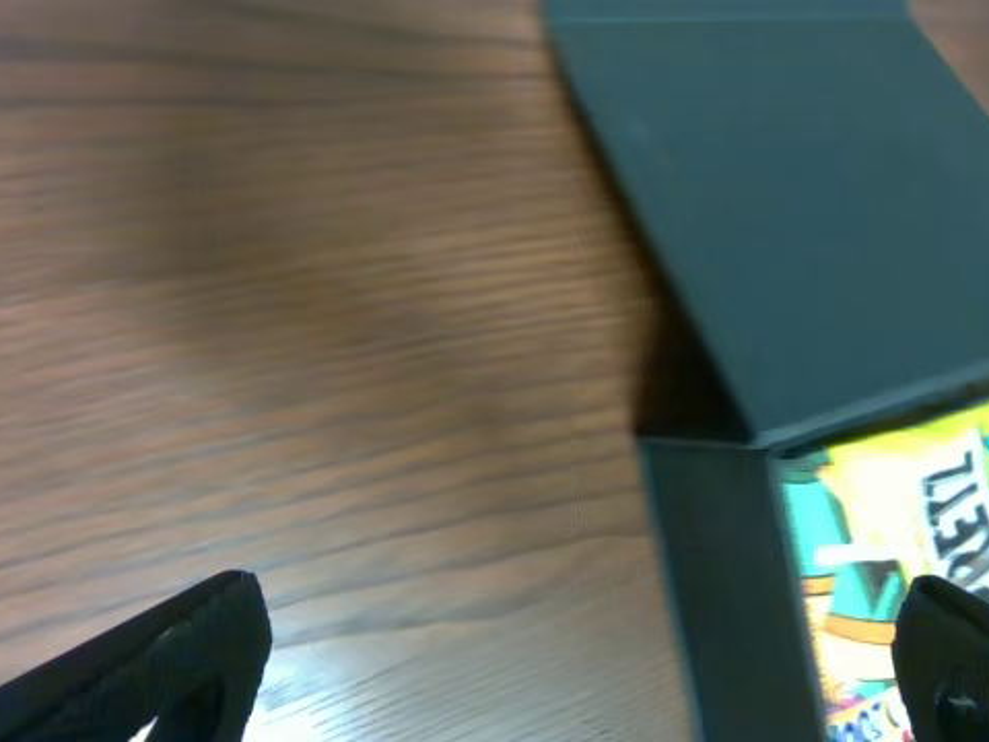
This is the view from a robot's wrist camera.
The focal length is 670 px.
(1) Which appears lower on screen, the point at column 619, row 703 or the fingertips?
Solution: In the picture, the point at column 619, row 703 appears lower than the fingertips.
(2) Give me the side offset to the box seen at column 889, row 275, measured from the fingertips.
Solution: Something like 4.3 in right.
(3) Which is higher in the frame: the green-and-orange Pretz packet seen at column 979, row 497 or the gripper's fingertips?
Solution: The green-and-orange Pretz packet seen at column 979, row 497 is higher in the frame.
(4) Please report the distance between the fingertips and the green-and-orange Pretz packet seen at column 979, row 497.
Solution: Around 7.0 in, I'd say.
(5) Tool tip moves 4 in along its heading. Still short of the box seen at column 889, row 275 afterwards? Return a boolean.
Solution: true
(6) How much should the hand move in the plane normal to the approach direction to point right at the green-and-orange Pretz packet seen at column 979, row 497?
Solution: Move the gripper 5.1 in right and 2.3 in down.
